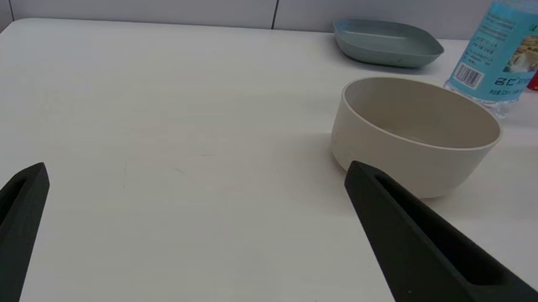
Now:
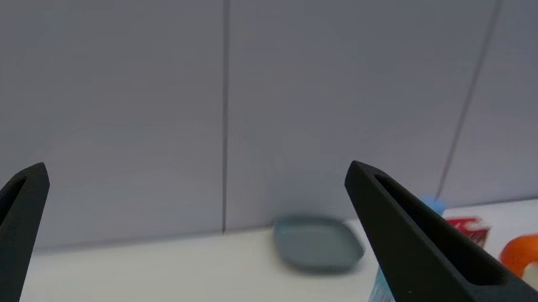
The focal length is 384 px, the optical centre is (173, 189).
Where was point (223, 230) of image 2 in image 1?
[273, 27]
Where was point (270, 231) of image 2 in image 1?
[327, 33]
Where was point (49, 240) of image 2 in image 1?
[73, 6]
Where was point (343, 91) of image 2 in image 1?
out of view
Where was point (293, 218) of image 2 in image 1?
[358, 23]
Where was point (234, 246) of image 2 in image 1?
[283, 40]
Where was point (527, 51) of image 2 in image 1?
out of view
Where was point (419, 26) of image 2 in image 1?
out of view
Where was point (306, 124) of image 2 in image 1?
out of view
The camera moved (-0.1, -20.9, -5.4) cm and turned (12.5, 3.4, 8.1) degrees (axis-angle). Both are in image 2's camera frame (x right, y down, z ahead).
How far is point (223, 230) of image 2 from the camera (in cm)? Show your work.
In image 1: (273, 27)
Lens distortion: small
Corrected for the turn = (273, 27) rotated by (-12.5, -3.4, -8.1) degrees = (227, 110)
Shift in y = 110 - 230 = -120 px
Pixels from centre = 110 - 189 = -79 px
Depth = (focal length * move down - pixels from centre * move ahead) / shift = (384 * (-20.9) - (-79) * (-5.4)) / (-120) = (-8025.6 - 426.6) / (-120) = -8452.2 / (-120) = 70.4 cm
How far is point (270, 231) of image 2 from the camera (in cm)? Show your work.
In image 1: (327, 33)
Lens distortion: small
Corrected for the turn = (327, 33) rotated by (-12.5, -3.4, -8.1) degrees = (276, 109)
Shift in y = 109 - 231 = -122 px
Pixels from centre = 109 - 189 = -80 px
Depth = (focal length * move down - pixels from centre * move ahead) / shift = (384 * (-20.9) - (-80) * (-5.4)) / (-122) = (-8025.6 - 432) / (-122) = -8457.6 / (-122) = 69.3 cm
